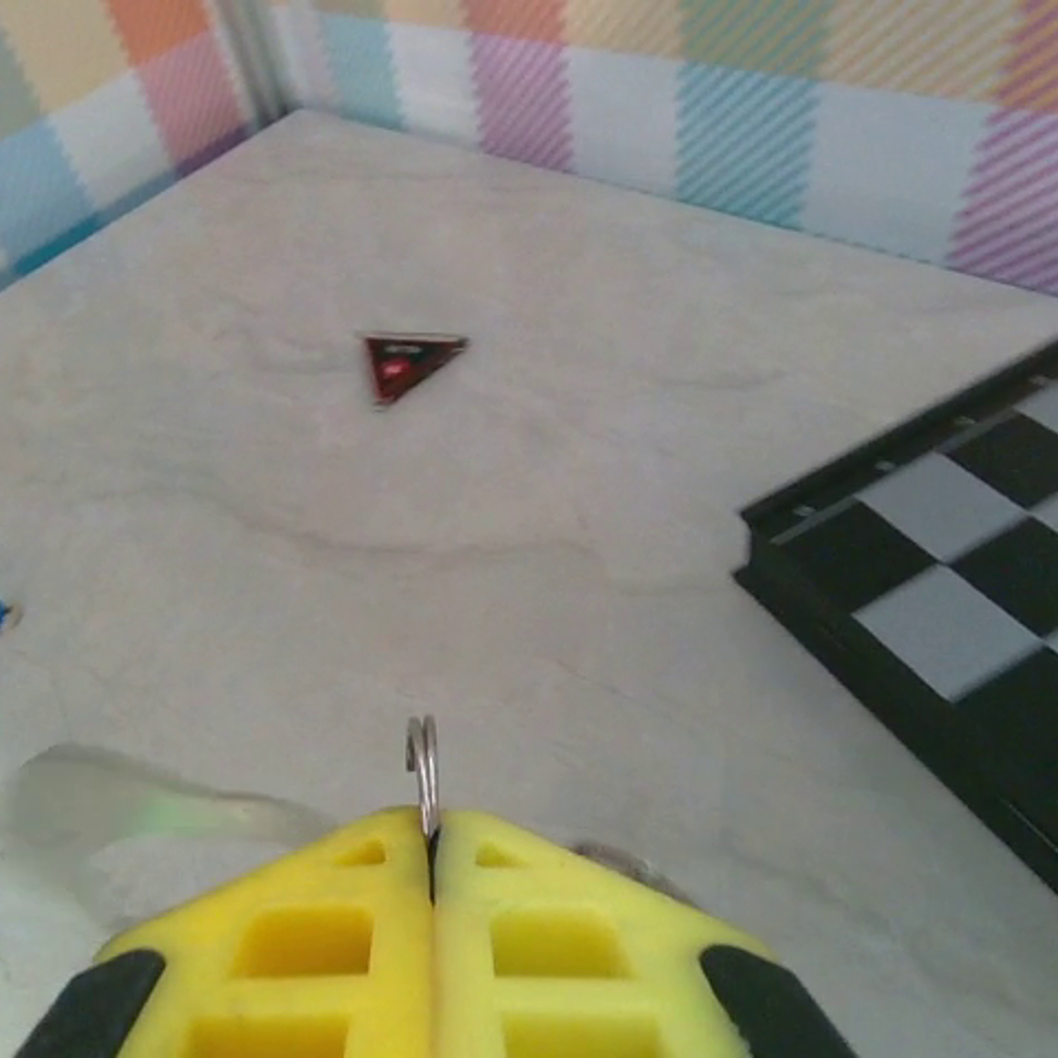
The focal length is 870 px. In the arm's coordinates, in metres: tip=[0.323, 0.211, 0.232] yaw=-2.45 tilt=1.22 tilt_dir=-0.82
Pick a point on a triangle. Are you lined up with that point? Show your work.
Triangle: pixel (413, 362)
Spot straight below the gripper: below the picture
Gap right in the picture ≈ -0.039 m
Gap up in the picture ≈ 0.370 m
Picture right, in the arm's axes = (cos(yaw), sin(yaw)) = (cos(-2.45), sin(-2.45)) = (-0.770, -0.638)
Picture up, in the arm's axes = (-sin(yaw), cos(yaw)) = (0.638, -0.770)
Move = gap right × picture right + gap up × picture up = -0.039 × (-0.770, -0.638) + 0.370 × (0.638, -0.770) = (0.266, -0.260) m
Target = tip + move = (0.323, 0.211) + (0.266, -0.260) = (0.589, -0.049) m
Length of the move = √(0.266² + (-0.260)²) = 0.372 m
Lined up (within 0.02 m)? 0.372 ≥ 0.02, so no
